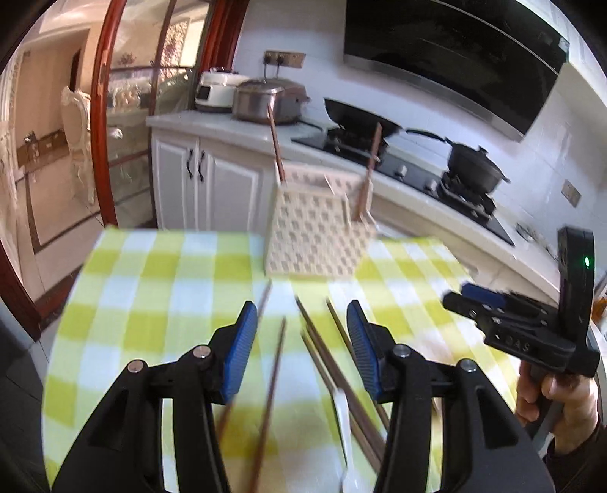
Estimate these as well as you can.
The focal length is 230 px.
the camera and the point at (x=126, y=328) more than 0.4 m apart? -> No
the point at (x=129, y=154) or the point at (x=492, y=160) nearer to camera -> The point at (x=492, y=160)
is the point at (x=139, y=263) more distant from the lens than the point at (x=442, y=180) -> No
